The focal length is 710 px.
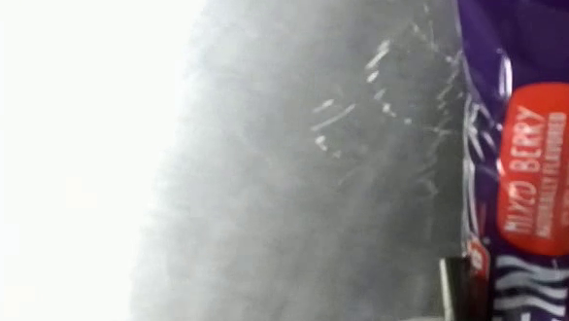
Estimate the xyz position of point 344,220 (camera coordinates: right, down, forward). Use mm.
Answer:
(17, 17, 200)

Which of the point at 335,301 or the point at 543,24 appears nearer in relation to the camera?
the point at 543,24

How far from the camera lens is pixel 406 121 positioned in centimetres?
18.5

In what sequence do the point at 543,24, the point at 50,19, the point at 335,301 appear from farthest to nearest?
the point at 335,301 > the point at 50,19 > the point at 543,24

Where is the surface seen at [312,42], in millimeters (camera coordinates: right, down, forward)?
(7, -28, 178)

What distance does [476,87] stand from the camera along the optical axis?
13.4 centimetres

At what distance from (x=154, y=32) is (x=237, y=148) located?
0.034 meters

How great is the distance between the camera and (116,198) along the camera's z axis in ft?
0.656

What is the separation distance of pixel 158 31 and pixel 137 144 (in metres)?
0.030

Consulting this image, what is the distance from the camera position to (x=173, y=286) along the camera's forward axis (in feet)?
0.691

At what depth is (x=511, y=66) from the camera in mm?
125

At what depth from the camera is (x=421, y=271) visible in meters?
0.206

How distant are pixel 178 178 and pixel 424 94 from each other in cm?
6.9

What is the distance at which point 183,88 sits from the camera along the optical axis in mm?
187

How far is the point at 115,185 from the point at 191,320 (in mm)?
47

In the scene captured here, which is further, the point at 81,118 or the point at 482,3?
the point at 81,118

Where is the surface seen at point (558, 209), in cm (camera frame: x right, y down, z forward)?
(5.4, 0.9, 13.4)

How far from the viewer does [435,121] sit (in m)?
0.185

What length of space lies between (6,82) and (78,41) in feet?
0.064

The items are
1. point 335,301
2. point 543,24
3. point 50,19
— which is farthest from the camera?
point 335,301

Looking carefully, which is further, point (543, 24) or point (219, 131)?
point (219, 131)

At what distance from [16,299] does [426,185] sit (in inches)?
4.61

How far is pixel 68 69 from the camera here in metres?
0.184
